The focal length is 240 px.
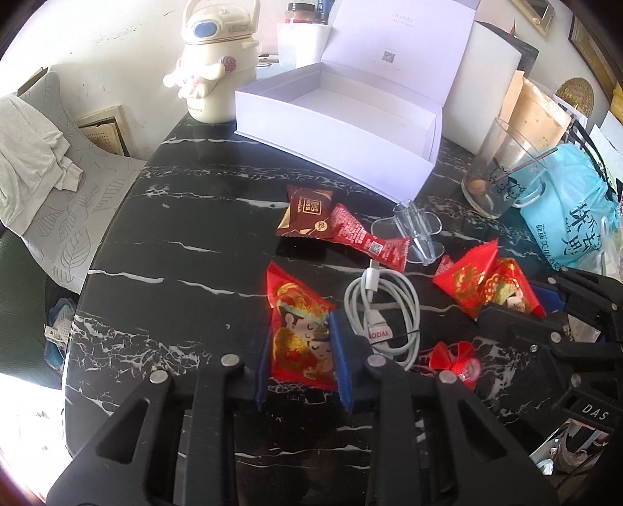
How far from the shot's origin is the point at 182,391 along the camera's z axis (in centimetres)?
6.0

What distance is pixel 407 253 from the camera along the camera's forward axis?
182 mm

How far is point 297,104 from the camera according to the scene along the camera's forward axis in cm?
31.3

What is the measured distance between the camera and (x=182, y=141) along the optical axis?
0.813 feet

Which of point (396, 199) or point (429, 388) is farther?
point (396, 199)

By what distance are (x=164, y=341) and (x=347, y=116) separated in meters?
0.349

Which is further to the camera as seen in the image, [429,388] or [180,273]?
[180,273]

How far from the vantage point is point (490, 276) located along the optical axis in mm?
92

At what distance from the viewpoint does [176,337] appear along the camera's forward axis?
13.8cm

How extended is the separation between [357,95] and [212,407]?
44.2cm

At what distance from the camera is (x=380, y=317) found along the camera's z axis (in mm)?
148

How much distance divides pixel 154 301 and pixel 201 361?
0.057m

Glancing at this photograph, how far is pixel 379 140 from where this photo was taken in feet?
0.607

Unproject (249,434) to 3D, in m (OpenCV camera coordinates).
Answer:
(-0.033, 0.112, 0.111)

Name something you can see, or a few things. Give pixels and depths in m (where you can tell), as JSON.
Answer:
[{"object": "coiled white cable", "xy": [378, 329]}, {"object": "black marble table", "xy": [175, 273], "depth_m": 0.162}, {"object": "red cartoon-printed snack packet", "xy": [300, 331], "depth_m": 0.108}, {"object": "blue bag", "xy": [572, 210]}, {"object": "brown packet", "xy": [308, 212], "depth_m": 0.186}, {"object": "clear plastic stand", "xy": [413, 230]}]

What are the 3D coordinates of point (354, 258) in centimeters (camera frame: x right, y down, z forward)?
(4.0, 0.7, 18.5)

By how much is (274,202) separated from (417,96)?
11.94 inches

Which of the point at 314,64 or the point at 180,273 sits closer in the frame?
the point at 180,273
